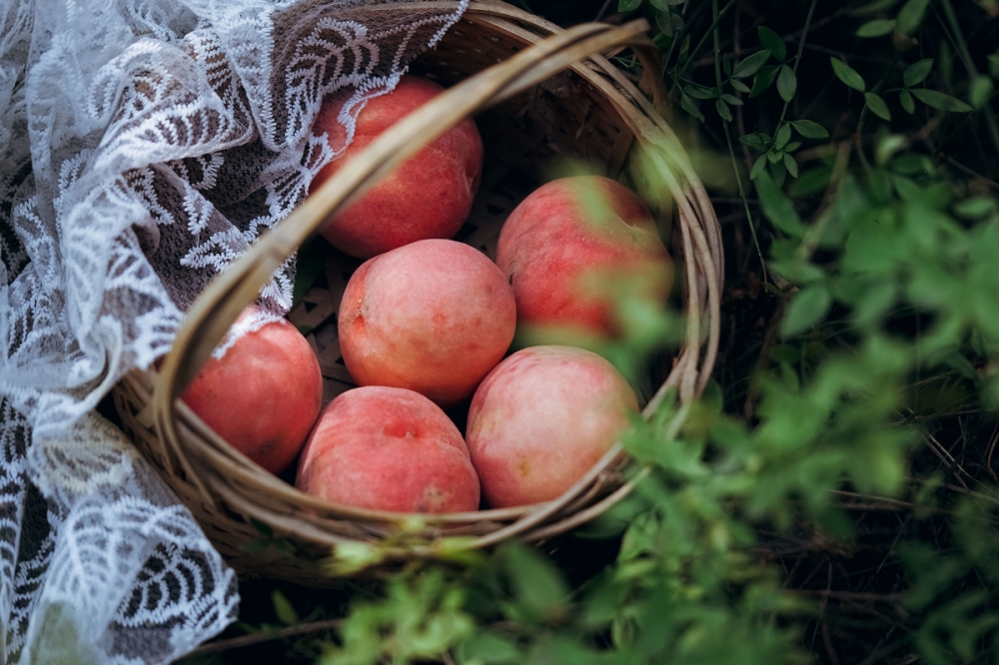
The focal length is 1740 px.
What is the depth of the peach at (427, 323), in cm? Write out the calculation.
Opposite edges: (337, 323), (516, 323)
Actual size: about 6.6 cm
Apparent size = 516 - 337 = 179 px
Depth = focal length * actual size / apparent size = 1740 * 6.6 / 179 = 64.2 cm
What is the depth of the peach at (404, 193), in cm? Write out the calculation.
Opposite edges: (442, 89), (333, 246)
Actual size: about 7.4 cm
Apparent size = sqrt((442 - 333)^2 + (246 - 89)^2) = 191 px
Depth = focal length * actual size / apparent size = 1740 * 7.4 / 191 = 67.4 cm
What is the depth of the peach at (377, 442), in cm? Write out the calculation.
Opposite edges: (295, 476), (478, 476)
Actual size: about 6.3 cm
Apparent size = 478 - 295 = 183 px
Depth = focal length * actual size / apparent size = 1740 * 6.3 / 183 = 59.9 cm
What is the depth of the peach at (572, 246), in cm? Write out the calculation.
Opposite edges: (496, 256), (669, 256)
Actual size: about 6.5 cm
Apparent size = 669 - 496 = 173 px
Depth = focal length * actual size / apparent size = 1740 * 6.5 / 173 = 65.4 cm
